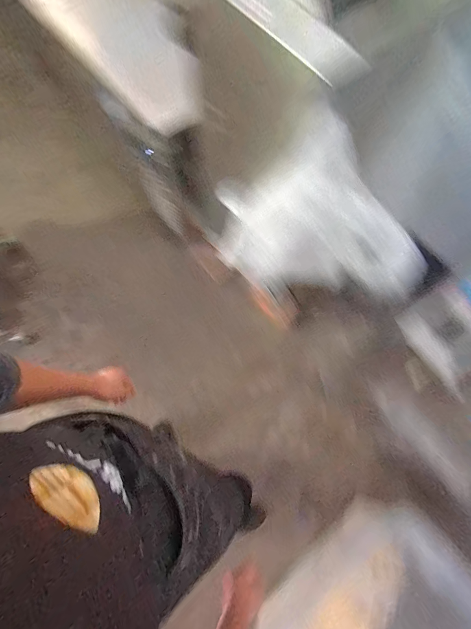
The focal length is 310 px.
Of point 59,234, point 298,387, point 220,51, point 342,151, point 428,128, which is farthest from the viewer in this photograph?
point 59,234

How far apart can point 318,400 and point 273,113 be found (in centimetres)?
126.3

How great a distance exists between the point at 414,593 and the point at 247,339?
129.3cm

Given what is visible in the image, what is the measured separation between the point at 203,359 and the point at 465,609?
1428mm

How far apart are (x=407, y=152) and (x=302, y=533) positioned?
5.042ft

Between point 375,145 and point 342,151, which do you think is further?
point 375,145

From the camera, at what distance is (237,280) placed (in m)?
1.72

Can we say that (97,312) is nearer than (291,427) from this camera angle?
No

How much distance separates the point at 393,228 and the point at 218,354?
1228 mm

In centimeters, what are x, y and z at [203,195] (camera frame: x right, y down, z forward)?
(-16.4, -60.1, 156.4)

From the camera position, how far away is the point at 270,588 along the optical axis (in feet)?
4.12

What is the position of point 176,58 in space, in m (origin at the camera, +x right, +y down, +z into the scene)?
(-0.214, -0.923, 1.115)

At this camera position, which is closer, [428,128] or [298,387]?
[428,128]

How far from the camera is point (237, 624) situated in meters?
0.56

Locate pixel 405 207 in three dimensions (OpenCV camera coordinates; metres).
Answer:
(0.511, -0.321, 0.925)

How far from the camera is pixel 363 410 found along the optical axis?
4.601 feet

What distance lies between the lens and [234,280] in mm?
1722

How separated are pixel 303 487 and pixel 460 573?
2.114 ft

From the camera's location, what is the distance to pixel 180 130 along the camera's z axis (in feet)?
4.47

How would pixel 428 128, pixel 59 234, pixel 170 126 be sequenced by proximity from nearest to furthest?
pixel 428 128 < pixel 170 126 < pixel 59 234

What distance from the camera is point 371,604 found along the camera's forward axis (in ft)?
3.77

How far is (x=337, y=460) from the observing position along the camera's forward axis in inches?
58.60

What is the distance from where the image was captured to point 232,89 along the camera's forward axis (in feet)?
3.97
